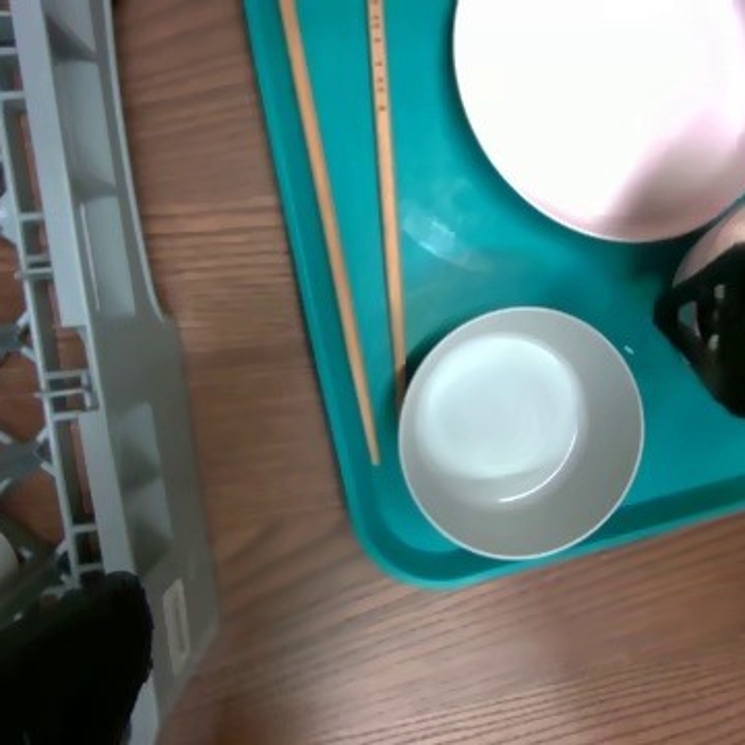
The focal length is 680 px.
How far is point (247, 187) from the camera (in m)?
0.330
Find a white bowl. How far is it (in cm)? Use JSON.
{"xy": [520, 423], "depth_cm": 36.2}
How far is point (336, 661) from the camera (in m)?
0.356
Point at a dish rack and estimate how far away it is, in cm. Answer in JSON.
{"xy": [23, 234], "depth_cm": 29.3}
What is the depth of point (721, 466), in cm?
39.5
